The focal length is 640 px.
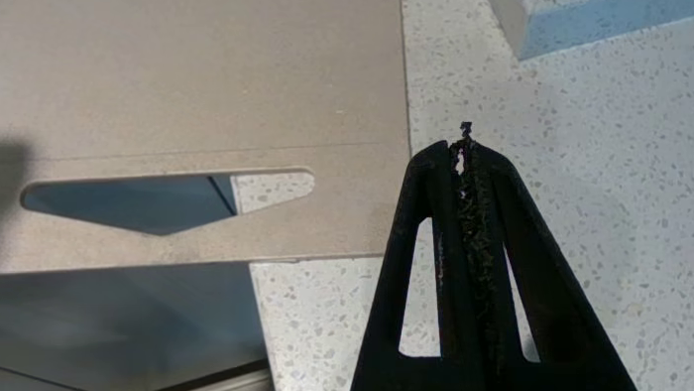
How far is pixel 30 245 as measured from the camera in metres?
0.334

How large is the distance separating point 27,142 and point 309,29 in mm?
166

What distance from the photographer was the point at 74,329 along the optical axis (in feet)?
2.109

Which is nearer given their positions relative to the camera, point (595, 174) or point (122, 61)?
point (595, 174)

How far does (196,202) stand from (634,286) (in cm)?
22.9

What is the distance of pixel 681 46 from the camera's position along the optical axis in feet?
1.182

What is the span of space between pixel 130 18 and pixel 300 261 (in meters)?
0.184

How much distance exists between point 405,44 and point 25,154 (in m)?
0.217

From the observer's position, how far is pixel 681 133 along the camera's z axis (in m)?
0.340

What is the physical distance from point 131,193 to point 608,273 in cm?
25.1

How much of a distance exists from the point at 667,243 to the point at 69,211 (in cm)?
31.1

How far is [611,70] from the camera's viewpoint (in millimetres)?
356

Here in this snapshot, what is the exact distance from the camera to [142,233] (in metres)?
0.333

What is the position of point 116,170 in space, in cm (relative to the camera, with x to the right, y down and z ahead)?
(-12.1, -1.4, 34.7)

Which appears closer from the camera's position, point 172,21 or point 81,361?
point 172,21

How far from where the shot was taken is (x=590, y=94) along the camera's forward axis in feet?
1.151

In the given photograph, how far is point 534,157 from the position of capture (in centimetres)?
33.9

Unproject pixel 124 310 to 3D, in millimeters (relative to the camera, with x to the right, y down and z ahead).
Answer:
(-209, 108, 622)

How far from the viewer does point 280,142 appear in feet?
1.138

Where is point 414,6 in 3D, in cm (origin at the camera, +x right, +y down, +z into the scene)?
(4.1, -11.4, 38.0)

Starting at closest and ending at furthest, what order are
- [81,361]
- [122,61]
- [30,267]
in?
1. [30,267]
2. [122,61]
3. [81,361]

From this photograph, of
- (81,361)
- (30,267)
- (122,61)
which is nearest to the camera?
(30,267)
